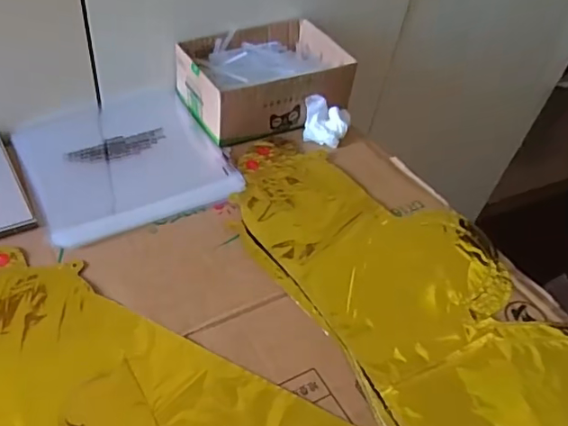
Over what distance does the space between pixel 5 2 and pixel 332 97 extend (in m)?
0.393

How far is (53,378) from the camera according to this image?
1.263 feet

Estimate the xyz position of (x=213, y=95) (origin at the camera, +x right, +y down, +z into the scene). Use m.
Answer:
(-0.082, -0.126, 0.597)

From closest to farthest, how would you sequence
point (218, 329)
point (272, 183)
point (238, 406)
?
point (238, 406) → point (218, 329) → point (272, 183)

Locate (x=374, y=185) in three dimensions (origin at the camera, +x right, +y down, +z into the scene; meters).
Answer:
(0.098, -0.027, 0.620)

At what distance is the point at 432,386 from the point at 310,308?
12.1 cm

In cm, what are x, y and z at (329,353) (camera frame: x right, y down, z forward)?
(3.7, 12.2, 44.4)

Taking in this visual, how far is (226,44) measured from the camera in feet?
2.277

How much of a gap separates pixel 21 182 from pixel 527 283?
0.528 meters

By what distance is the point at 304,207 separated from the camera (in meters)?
0.571

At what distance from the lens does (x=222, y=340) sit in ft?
1.439

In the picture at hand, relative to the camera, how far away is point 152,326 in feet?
1.425

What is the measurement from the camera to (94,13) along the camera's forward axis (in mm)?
712

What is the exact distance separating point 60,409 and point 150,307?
0.118 m

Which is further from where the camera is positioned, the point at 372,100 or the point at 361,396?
the point at 372,100

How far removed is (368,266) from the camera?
1.724 feet

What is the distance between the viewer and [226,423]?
0.383 meters

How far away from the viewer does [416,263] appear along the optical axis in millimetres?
535

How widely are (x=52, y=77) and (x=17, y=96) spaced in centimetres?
5.1

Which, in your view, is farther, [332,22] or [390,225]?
[332,22]

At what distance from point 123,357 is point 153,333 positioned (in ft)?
0.110

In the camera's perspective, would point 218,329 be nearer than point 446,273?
Yes

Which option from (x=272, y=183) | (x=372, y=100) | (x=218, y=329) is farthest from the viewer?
(x=372, y=100)
